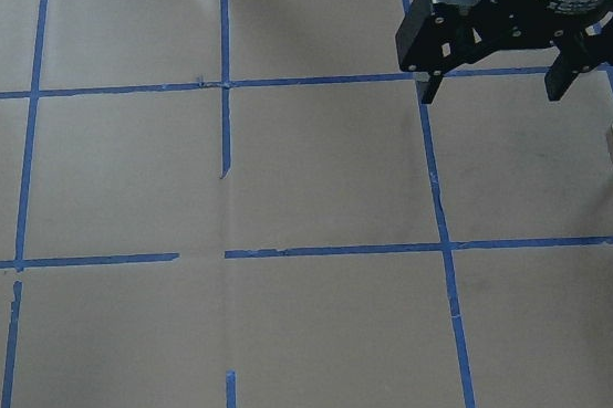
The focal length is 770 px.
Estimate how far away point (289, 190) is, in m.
0.91
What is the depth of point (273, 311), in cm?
85.4
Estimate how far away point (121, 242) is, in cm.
90.0
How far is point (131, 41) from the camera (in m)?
1.03
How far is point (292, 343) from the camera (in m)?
0.83
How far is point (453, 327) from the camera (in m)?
0.83
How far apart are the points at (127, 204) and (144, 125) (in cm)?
11.3
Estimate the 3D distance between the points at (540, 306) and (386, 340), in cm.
17.0
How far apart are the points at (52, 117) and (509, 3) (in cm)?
65.7
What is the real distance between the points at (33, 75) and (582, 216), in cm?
69.1
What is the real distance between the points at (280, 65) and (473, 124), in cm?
24.9
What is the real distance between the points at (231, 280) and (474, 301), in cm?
26.6
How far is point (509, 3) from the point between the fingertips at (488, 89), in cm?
12.7
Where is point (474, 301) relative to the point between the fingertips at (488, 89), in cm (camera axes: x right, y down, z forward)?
8.5, 16.7, 28.1
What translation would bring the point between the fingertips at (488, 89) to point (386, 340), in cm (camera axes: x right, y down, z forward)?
-1.2, 20.8, 27.2
